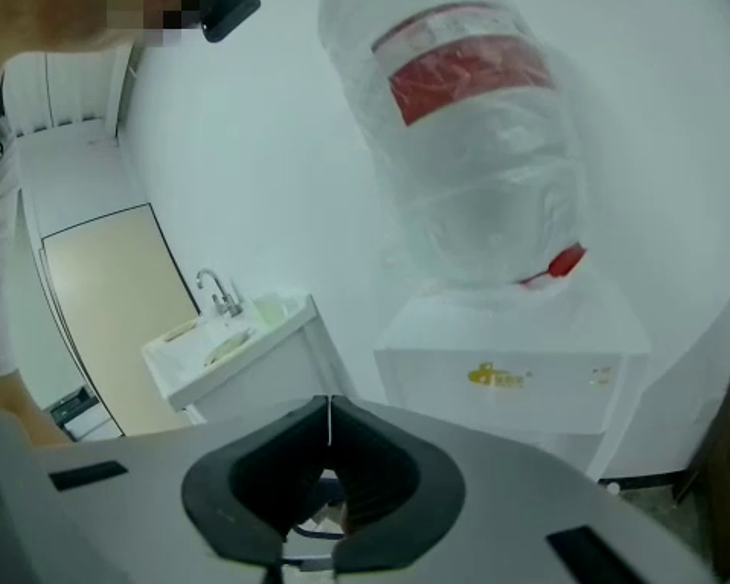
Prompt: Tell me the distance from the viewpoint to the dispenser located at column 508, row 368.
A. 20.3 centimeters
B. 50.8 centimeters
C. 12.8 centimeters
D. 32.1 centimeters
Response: A

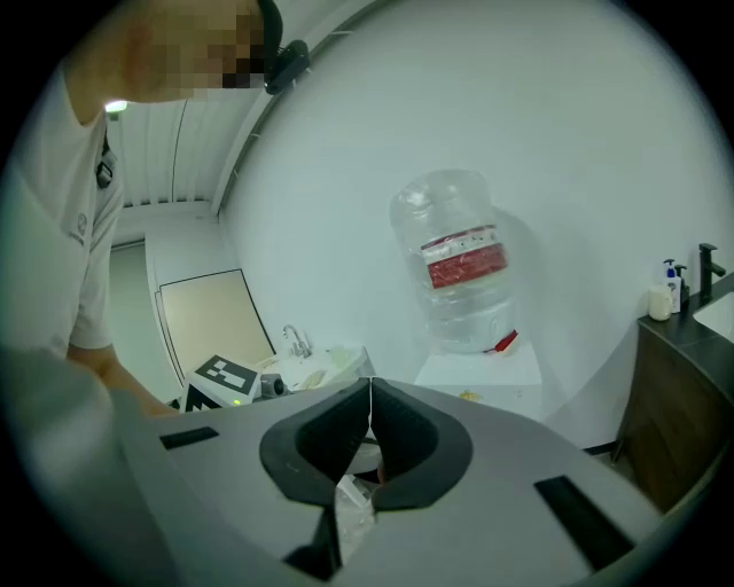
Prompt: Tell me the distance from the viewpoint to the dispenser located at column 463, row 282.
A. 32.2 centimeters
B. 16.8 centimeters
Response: A

